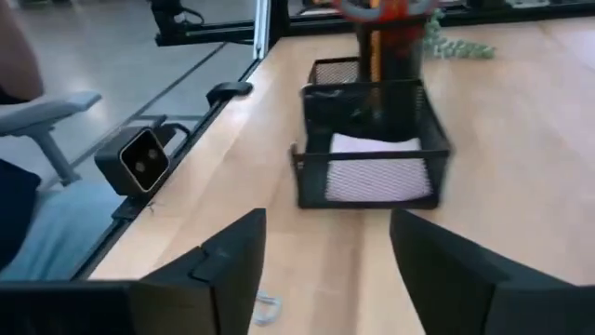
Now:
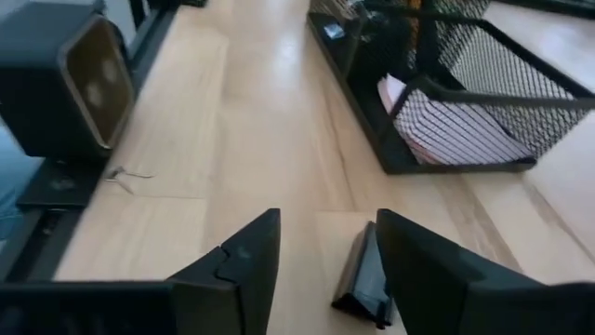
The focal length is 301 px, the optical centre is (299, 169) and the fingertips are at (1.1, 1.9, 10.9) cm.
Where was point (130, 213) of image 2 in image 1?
[149, 224]
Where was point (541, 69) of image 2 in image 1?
[433, 123]
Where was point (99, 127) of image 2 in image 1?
[141, 182]
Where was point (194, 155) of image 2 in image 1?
[191, 194]
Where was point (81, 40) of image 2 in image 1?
[132, 144]
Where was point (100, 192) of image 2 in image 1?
[142, 213]
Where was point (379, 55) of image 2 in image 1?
[337, 119]
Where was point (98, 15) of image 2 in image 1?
[145, 129]
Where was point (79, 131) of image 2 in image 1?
[132, 184]
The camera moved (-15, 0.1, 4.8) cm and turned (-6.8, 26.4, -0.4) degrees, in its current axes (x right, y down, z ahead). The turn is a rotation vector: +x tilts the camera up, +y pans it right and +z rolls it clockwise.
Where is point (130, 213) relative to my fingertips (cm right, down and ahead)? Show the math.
In image 1: (149, 224)
Lens distortion: small
With the camera's turn undone = (149, 224) rotated by (6.8, -26.4, 0.4) degrees = (-93, 202)
Shift in x = -93 − 130 = -223 px
Pixels from centre = -93 − 299 = -392 px
Depth = (focal length × move right − pixels from centre × move ahead) / shift = (301 × (-15) − (-392) × 4.8) / (-223) = (-4515 − (-1881.6)) / (-223) = -2633.4 / (-223) = 11.8 cm
Right of the camera = (x − centre x) × depth / focal length = (130 − 299) × 11.8 / 301 = -6.6 cm
Down from the camera = (y − centre y) × depth / focal length = (213 − 169) × 11.8 / 301 = 1.7 cm
From the fingertips = (right, down, depth) − fingertips = (-6.6, 1.7, 11.8) − (1.1, 1.9, 10.9) = (-7.7, -0.2, 0.9) cm
Is that point where the fingertips would close? no
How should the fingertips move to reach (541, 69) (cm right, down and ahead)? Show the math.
In image 1: (433, 123)
Lens distortion: small
With the camera's turn undone = (433, 123) rotated by (6.8, -26.4, 0.4) degrees = (288, 91)
Shift in x = 288 − 541 = -253 px
Pixels from centre = 288 − 299 = -11 px
Depth = (focal length × move right − pixels from centre × move ahead) / shift = (301 × (-15) − (-11) × 4.8) / (-253) = (-4515 − (-52.8)) / (-253) = -4462.2 / (-253) = 17.6 cm
Right of the camera ≈ 14.4 cm
Down from the camera ≈ -5.9 cm
From the fingertips = (right, down, depth) − fingertips = (14.4, -5.9, 17.6) − (1.1, 1.9, 10.9) = (13.3, -7.8, 6.7) cm
Is that point where the fingertips would close? no
